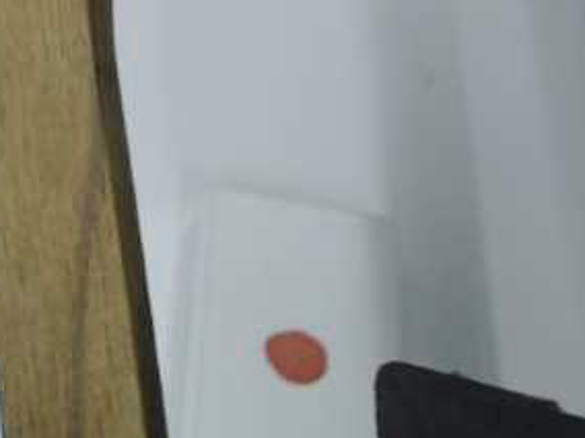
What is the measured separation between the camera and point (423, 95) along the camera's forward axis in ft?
1.42

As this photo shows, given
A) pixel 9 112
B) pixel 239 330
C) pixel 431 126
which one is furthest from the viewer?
pixel 431 126

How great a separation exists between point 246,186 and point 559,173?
10.6 centimetres

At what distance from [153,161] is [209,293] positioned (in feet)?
0.18

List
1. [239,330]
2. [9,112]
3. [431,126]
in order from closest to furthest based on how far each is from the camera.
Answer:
1. [9,112]
2. [239,330]
3. [431,126]

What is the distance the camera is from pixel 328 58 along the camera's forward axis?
16.82 inches

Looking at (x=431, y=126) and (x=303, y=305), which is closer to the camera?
(x=303, y=305)

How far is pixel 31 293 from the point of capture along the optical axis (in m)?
0.14

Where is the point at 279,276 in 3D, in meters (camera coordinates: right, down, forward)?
(-0.004, 0.016, 0.363)

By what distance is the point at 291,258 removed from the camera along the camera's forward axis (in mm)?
367

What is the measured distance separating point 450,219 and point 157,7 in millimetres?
111

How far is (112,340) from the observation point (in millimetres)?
141

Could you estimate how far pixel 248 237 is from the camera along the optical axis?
14.45 inches

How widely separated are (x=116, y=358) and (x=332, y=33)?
11.93 inches

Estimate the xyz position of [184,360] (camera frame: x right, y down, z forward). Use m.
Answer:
(-0.028, 0.037, 0.350)

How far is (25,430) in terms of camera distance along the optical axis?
14.0 cm

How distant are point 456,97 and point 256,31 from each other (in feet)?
0.22

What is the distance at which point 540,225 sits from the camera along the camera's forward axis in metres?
0.42

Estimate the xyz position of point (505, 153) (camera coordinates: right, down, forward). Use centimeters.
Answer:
(6.7, -2.1, 43.1)

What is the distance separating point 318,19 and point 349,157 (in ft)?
0.17

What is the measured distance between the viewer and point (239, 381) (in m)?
0.34

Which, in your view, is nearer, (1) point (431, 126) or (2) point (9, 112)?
(2) point (9, 112)
